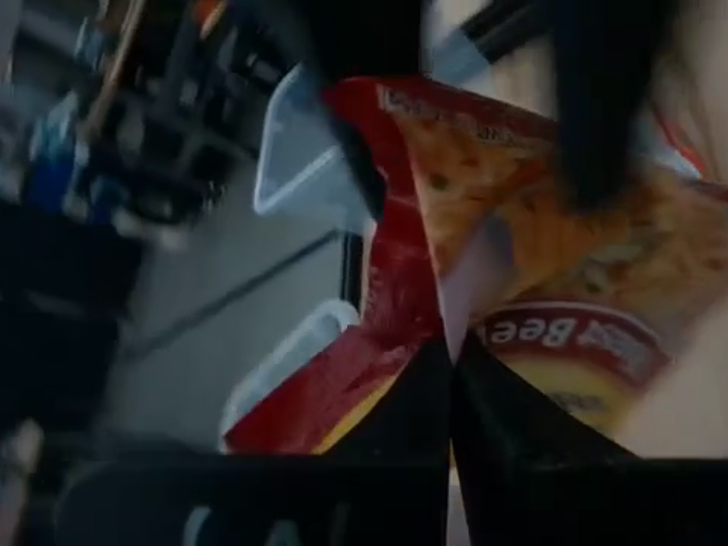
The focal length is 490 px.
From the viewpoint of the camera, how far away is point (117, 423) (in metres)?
3.723

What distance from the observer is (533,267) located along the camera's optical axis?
4.22 inches

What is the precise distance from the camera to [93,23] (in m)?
3.443

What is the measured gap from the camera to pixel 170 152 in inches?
150.33

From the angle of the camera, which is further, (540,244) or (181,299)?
(181,299)

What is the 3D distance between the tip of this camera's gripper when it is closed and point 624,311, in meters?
0.049

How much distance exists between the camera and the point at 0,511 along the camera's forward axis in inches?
103.74

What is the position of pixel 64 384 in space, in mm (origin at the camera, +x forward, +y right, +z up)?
(3759, -2165, -812)

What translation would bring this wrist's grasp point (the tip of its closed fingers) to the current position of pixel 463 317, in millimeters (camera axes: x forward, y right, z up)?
(-14, -1, 12)

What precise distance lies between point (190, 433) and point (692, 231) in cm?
318.8

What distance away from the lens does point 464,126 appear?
101 mm

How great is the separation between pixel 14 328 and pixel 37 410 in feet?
1.934

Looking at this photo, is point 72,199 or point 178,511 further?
point 72,199

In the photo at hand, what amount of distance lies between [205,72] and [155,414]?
97.05 inches

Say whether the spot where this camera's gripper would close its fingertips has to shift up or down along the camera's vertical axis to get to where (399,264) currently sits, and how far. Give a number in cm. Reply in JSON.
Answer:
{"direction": "up", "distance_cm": 2.2}

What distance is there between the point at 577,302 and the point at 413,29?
0.278ft

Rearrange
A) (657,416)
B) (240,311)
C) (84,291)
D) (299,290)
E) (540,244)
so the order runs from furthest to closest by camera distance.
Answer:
(84,291) > (240,311) > (299,290) > (657,416) > (540,244)

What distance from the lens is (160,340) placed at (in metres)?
4.014

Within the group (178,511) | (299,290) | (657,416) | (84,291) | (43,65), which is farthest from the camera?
(84,291)

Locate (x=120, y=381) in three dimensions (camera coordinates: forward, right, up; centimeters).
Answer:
(405.5, -191.2, -85.9)

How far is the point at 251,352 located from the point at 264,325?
0.540 ft

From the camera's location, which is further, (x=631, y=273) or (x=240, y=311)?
(x=240, y=311)

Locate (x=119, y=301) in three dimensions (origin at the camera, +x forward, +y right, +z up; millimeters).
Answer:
(4104, -1942, -225)

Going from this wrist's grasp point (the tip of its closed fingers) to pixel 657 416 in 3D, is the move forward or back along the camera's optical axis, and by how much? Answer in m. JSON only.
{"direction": "forward", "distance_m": 0.186}

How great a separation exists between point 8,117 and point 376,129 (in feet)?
13.819

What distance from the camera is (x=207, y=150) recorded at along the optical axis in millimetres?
3879

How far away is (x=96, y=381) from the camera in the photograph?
12.803 ft
